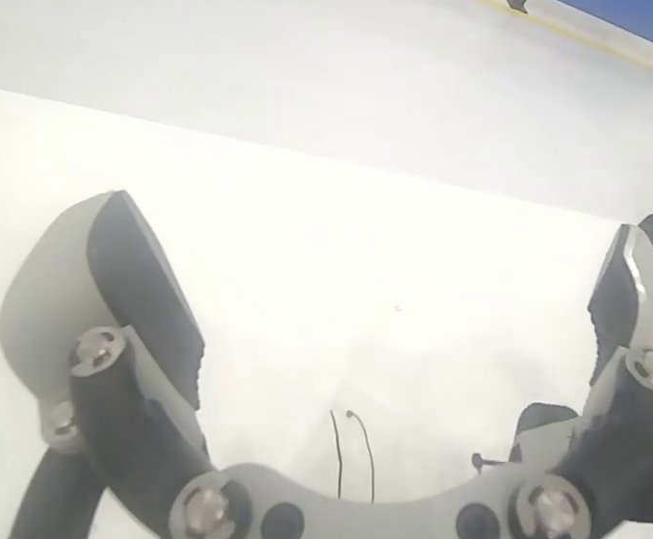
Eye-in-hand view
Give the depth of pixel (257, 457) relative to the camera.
Looks like 365 mm.

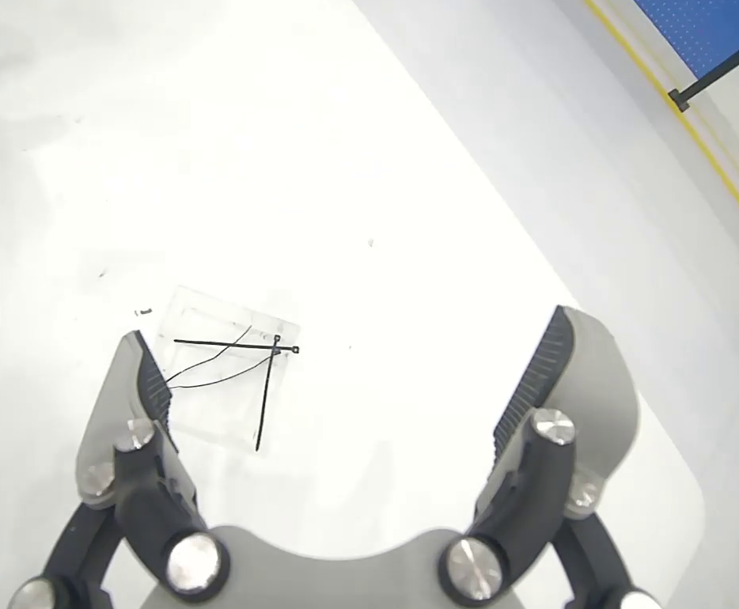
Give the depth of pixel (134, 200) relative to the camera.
Looks like 291 mm.

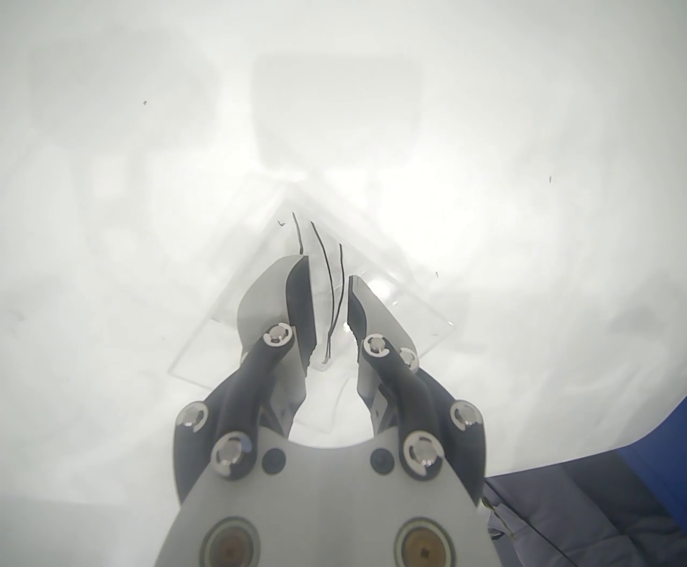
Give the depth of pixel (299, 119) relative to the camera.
Looks like 112 mm.

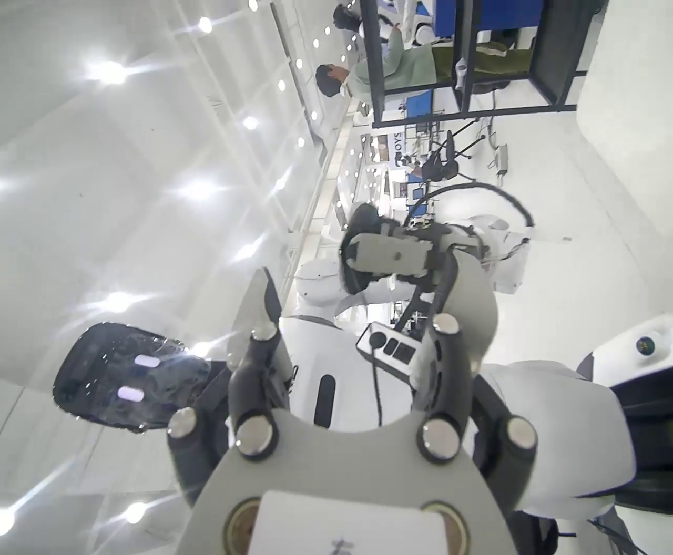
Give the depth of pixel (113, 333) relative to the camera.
Looks like 397 mm.

